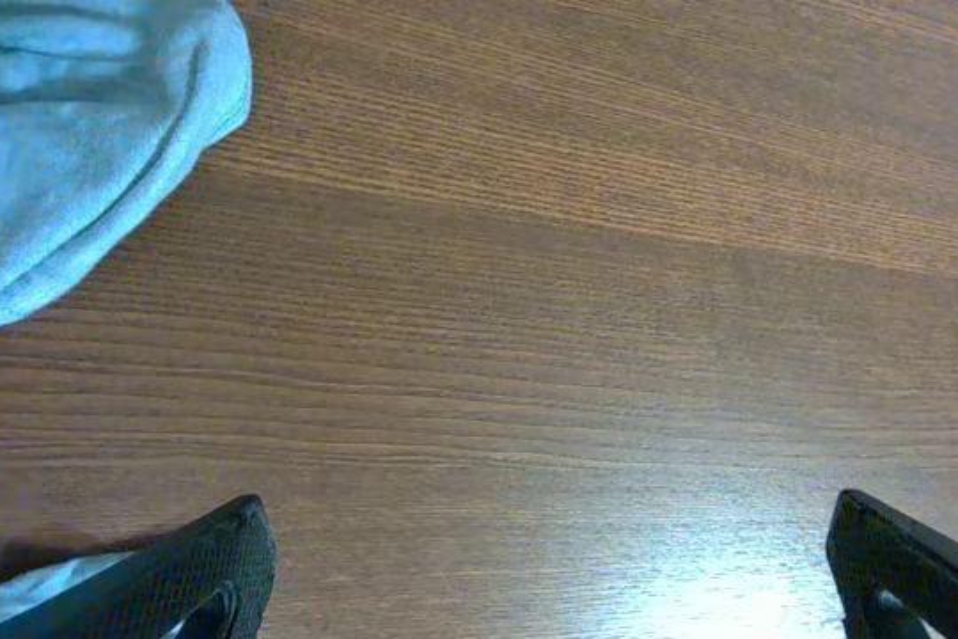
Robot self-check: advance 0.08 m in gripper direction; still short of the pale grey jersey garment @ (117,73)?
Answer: Yep.
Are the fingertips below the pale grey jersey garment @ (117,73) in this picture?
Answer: Yep.
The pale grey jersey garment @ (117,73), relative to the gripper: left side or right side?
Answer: left
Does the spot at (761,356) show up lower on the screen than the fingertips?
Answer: Nope.
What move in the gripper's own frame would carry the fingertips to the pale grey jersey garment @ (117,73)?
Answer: 0.143 m left, 0.063 m up and 0.132 m forward.
